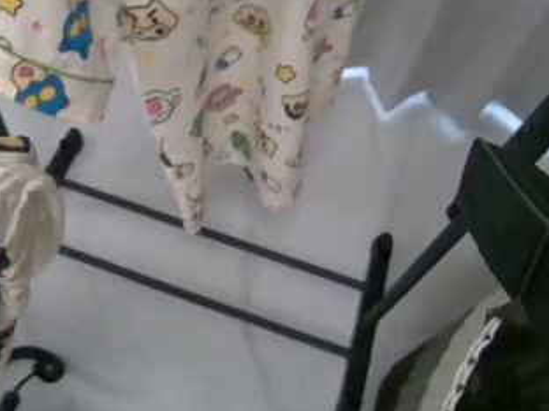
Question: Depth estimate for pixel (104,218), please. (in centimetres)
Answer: 115.9

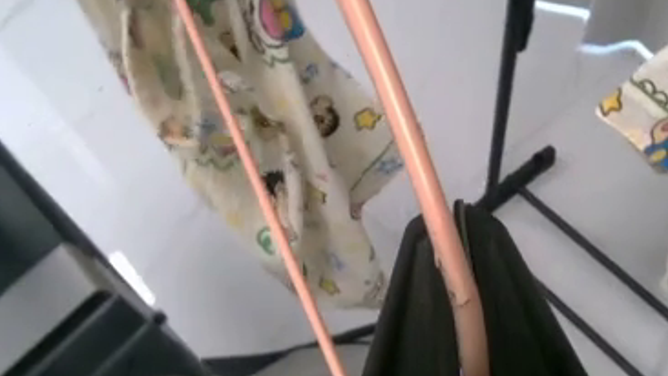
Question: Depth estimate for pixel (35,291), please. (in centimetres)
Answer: 43.0

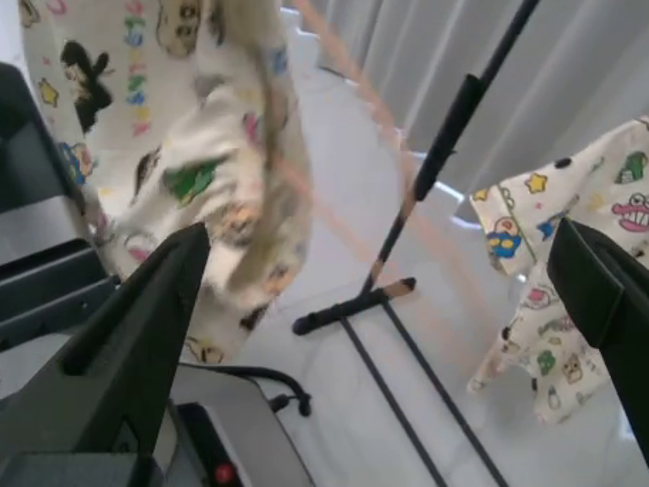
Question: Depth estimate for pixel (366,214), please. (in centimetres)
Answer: 151.9

